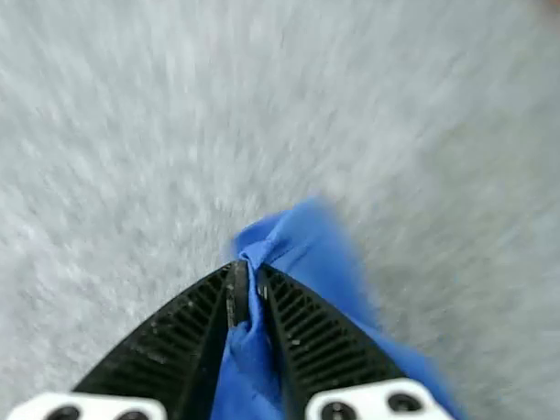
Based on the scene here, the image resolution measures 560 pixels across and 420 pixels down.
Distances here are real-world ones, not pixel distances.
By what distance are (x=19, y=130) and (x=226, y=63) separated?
124 millimetres

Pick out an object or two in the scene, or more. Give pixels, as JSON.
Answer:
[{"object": "blue shirt", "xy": [300, 256]}]

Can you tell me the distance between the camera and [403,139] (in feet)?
0.847

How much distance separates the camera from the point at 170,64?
0.242m

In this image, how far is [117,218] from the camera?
23.6 cm

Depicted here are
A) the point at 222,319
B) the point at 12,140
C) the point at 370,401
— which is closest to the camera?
the point at 370,401

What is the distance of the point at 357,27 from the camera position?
25.6 cm

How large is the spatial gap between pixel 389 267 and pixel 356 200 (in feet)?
0.147

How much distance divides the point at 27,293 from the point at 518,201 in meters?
0.296

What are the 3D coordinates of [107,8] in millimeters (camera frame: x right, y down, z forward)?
(-100, -117, 238)

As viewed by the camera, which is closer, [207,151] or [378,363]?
[378,363]

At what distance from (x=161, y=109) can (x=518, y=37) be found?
228 mm

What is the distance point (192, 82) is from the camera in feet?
0.799

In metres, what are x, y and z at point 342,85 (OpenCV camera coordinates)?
(0.038, -0.076, 0.254)

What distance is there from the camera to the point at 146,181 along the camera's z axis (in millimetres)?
238

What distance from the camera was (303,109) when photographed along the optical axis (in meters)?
0.251

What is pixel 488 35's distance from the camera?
0.877 feet

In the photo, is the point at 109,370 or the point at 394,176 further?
the point at 394,176
